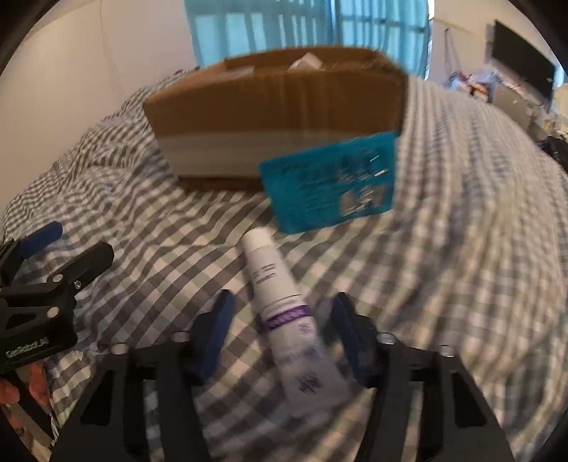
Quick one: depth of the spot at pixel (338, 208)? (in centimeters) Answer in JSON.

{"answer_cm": 15.6}

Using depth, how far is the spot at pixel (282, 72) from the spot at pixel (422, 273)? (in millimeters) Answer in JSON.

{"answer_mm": 155}

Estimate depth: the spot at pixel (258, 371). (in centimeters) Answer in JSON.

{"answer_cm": 10.5}

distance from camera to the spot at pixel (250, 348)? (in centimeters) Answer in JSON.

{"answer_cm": 11.2}

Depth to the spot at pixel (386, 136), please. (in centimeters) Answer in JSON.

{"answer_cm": 12.0}

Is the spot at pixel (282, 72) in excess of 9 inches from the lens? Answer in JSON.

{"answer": false}

